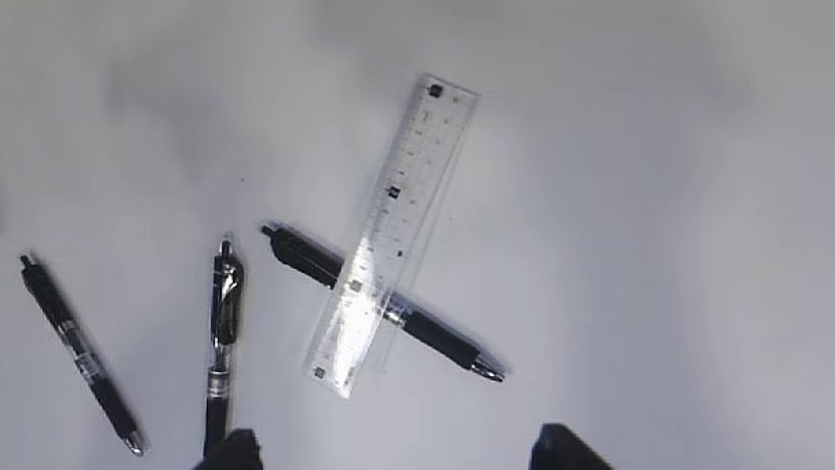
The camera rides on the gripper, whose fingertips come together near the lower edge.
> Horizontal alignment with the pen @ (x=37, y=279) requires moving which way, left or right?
Left, no doubt.
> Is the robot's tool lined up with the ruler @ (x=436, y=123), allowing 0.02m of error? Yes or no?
no
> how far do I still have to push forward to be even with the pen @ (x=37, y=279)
About 303mm, forward only.
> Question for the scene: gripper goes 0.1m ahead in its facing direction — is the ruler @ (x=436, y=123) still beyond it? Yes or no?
yes
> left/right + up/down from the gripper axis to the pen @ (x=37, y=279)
It's 216mm to the left and 90mm down.
